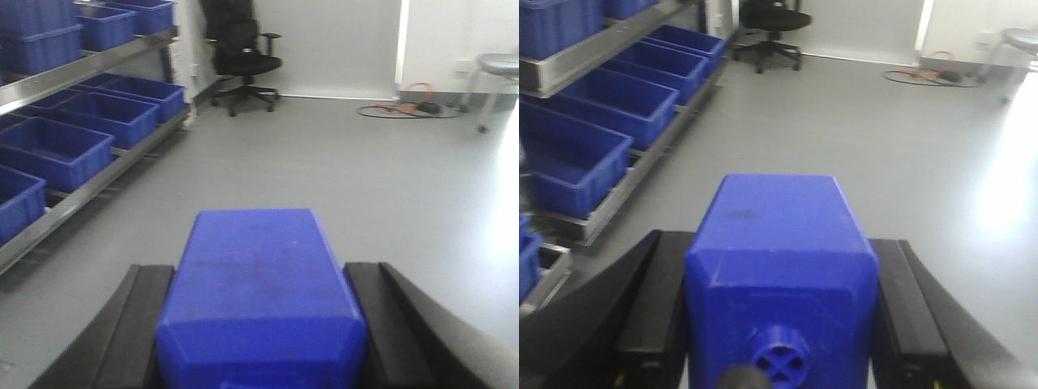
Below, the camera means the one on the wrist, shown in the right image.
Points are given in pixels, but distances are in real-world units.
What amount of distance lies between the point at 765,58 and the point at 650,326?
350.5 cm

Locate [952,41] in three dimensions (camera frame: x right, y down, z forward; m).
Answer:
(1.513, -1.107, 3.324)

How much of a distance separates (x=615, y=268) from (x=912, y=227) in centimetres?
176.3

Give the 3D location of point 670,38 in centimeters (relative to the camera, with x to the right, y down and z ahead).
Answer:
(-64.0, -90.8, 265.7)

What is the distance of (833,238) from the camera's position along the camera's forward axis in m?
0.094

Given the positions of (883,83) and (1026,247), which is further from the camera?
(883,83)

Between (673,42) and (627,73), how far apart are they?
66.1cm

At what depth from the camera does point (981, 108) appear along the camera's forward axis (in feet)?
9.162

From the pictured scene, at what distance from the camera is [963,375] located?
67 millimetres

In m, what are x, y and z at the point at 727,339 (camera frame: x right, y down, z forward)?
(-0.009, 0.035, 0.087)

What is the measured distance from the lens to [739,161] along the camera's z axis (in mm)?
2114

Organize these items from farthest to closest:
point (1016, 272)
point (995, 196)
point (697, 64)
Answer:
point (697, 64) → point (995, 196) → point (1016, 272)

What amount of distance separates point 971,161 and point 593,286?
2409mm

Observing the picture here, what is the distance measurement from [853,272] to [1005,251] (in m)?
1.813

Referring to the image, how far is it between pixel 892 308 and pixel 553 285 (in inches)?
53.94

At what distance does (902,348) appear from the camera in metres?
0.074

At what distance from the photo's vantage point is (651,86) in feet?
6.355

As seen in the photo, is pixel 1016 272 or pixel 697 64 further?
pixel 697 64

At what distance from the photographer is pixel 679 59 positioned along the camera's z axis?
235.7cm

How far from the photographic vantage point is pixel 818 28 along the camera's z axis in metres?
3.552

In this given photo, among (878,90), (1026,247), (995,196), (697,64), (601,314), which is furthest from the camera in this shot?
(878,90)

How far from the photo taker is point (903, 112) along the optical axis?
8.864 feet

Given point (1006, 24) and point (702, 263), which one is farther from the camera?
point (1006, 24)
